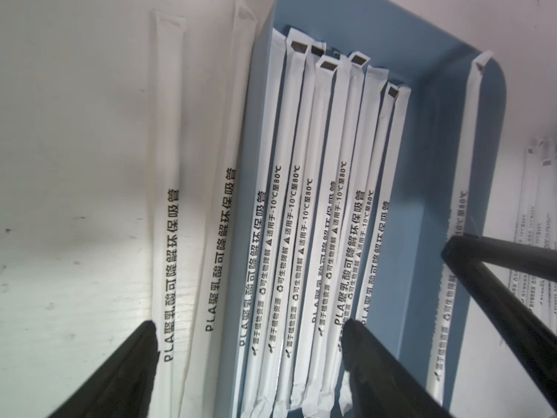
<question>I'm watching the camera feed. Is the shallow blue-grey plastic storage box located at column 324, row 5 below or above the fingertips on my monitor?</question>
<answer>Above</answer>
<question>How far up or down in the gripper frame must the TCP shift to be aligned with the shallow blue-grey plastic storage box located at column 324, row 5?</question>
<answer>111 millimetres up</answer>
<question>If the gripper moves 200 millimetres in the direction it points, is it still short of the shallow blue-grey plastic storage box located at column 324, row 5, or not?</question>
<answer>No</answer>
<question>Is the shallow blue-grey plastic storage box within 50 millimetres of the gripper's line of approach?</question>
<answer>No</answer>
